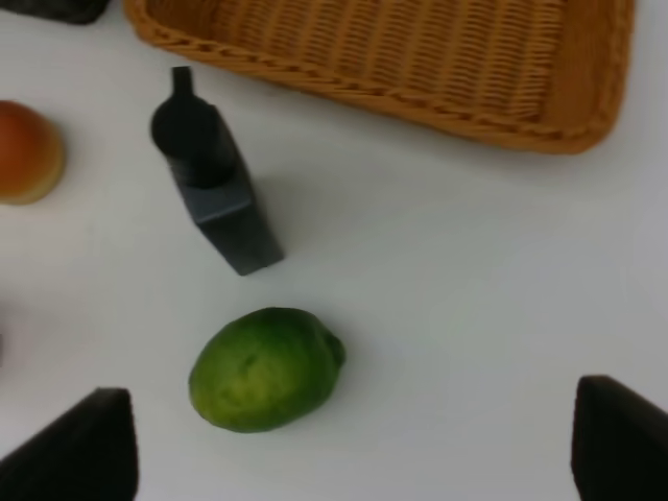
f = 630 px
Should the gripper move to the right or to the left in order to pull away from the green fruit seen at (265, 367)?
right

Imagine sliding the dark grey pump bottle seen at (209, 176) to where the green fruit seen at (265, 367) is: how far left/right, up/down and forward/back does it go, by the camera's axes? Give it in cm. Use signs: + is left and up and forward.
-2.2, -9.4, 3.6

